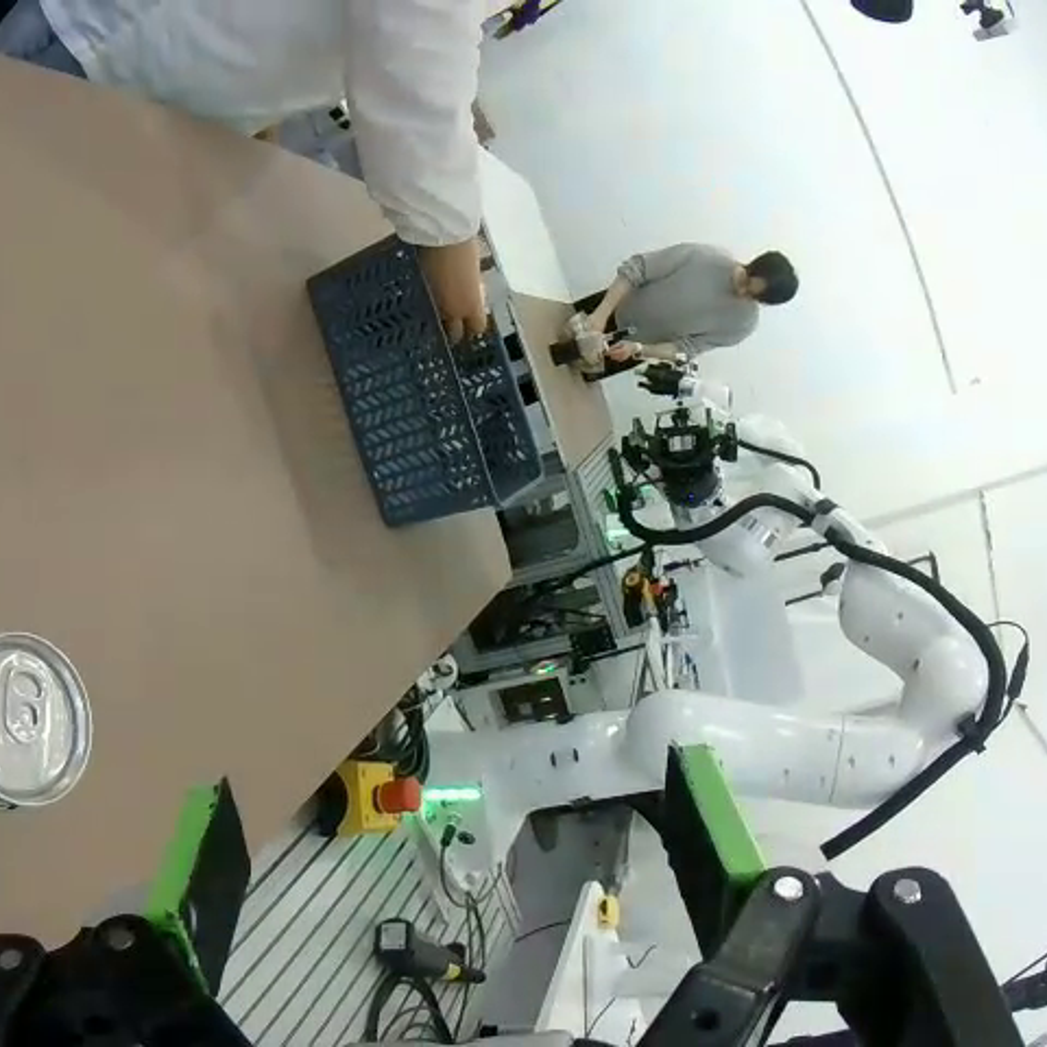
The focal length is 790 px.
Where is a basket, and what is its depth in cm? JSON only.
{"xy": [435, 413], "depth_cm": 75.8}
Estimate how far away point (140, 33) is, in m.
0.569
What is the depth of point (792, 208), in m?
3.840
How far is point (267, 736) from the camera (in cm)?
55.5
